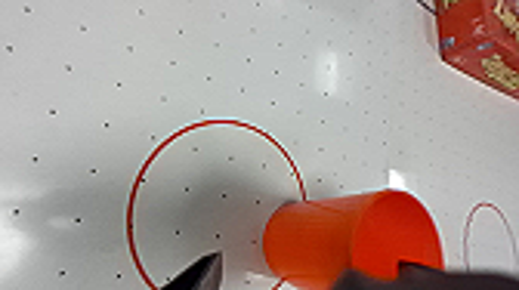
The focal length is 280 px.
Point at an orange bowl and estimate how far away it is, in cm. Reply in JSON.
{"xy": [350, 239], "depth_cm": 12.3}
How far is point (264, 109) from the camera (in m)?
0.208
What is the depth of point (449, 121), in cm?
33.6
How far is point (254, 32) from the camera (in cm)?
21.6
